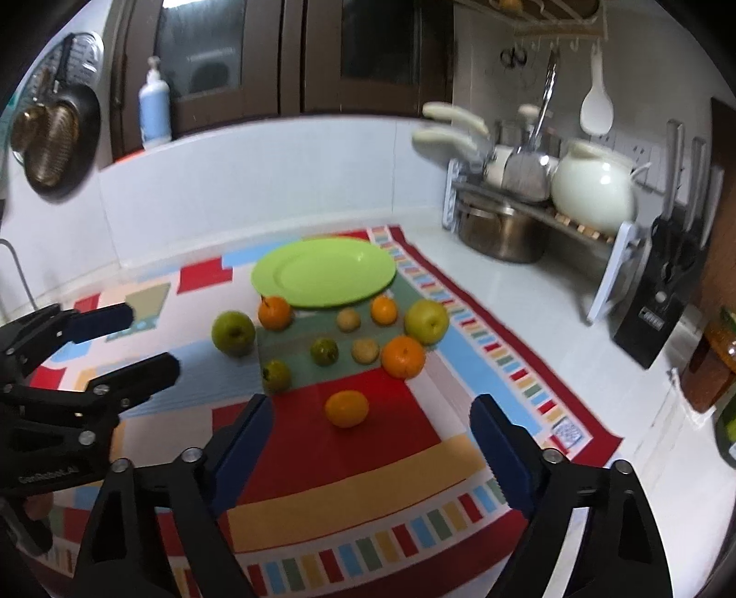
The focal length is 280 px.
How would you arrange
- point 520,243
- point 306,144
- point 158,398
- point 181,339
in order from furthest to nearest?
1. point 520,243
2. point 306,144
3. point 181,339
4. point 158,398

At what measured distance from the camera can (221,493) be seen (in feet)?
0.195

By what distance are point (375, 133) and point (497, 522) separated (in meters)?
0.600

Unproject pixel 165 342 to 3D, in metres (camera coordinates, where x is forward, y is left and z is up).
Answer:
(0.298, 0.271, -0.034)

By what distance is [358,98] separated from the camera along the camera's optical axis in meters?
0.461

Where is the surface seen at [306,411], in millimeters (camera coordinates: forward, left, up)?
(238, 59, -85)

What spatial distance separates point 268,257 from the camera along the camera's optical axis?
1.465ft

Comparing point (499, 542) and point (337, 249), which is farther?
point (337, 249)

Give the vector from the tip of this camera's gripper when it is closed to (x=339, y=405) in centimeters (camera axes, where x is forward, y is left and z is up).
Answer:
(8.7, 2.7, -3.4)

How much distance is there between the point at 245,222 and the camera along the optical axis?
474 millimetres

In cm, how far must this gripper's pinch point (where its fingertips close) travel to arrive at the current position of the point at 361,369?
15.4

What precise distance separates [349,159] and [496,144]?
289mm

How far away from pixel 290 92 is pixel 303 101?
0.035 metres

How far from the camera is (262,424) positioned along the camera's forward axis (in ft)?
0.317

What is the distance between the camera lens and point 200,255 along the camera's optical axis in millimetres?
453

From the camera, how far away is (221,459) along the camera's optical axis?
2.65 inches

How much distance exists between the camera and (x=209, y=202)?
1.387 ft

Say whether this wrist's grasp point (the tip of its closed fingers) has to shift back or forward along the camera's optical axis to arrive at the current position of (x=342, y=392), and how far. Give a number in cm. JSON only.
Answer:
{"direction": "forward", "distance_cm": 9.7}

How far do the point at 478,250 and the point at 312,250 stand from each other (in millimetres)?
318

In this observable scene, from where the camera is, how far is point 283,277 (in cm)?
42.0

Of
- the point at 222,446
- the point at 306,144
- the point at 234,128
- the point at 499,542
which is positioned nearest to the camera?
the point at 222,446

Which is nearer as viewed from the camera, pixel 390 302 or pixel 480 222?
pixel 390 302

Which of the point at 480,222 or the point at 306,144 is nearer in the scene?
the point at 306,144

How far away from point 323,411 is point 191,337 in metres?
0.210

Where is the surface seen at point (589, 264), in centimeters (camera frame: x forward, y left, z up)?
(47.7, -47.1, 11.3)

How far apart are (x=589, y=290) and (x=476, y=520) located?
19.35 inches

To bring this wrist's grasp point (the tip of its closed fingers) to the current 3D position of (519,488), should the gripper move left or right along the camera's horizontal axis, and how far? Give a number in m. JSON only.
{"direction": "right", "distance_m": 0.042}
